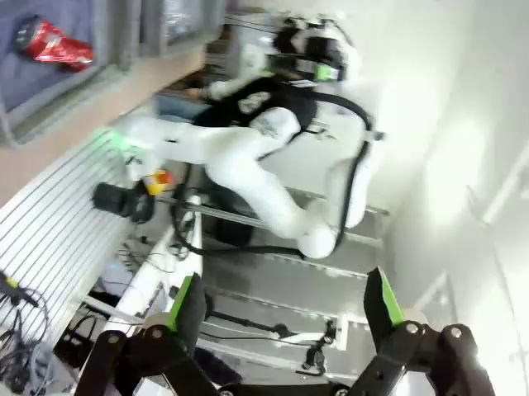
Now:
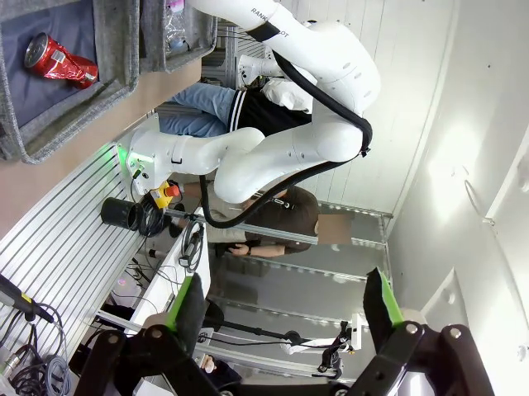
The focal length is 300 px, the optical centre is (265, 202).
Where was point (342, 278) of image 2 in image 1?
[334, 272]
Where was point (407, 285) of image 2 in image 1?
[400, 285]
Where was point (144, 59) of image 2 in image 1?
[144, 44]
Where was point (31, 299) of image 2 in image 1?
[17, 284]
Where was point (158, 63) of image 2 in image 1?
[158, 49]
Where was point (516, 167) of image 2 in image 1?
[516, 175]
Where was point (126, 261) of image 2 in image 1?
[115, 247]
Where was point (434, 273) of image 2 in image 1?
[427, 274]
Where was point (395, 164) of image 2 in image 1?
[395, 162]
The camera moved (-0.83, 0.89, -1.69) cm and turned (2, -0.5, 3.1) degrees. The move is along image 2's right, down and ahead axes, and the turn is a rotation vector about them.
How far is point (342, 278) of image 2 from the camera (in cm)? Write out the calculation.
Match in image 1: (334, 272)
Lens distortion: small
With the camera's turn undone = (334, 272) rotated by (-2, 0.5, -3.1) degrees = (341, 279)
Disparity in x = 341 - 342 = -1 px, too small to triangulate
Depth ≈ 330.6 cm
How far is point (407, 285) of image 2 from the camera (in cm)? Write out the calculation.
Match in image 1: (400, 285)
Lens distortion: too large to triangulate
Depth ≈ 295.4 cm
